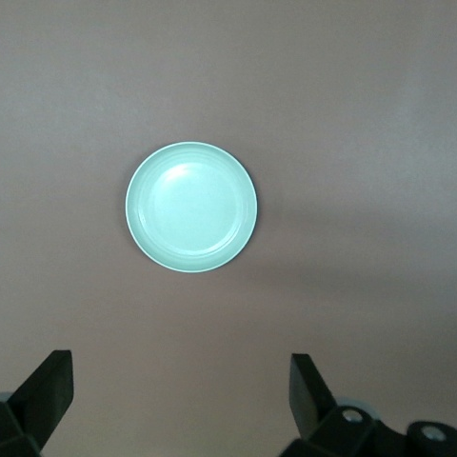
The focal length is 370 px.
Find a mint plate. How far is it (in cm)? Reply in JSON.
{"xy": [191, 208], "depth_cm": 58.0}
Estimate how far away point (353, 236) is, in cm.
59.3
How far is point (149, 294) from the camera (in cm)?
61.1
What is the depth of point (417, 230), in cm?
59.2
